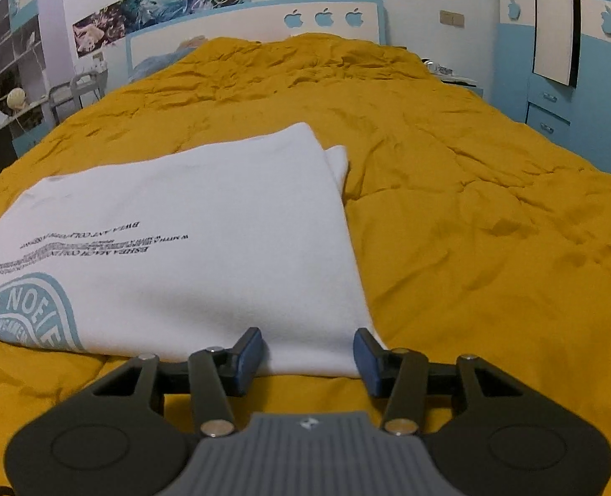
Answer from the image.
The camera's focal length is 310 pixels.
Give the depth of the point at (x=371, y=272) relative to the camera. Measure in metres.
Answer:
0.172 m
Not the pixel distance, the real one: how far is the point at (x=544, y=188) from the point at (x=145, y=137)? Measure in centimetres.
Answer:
67.0 cm
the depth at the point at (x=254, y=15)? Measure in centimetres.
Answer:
143.3 cm
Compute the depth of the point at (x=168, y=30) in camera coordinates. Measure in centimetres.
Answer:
144.5 cm
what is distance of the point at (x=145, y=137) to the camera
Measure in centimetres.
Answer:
55.2 cm
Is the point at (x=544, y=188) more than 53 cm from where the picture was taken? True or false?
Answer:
False
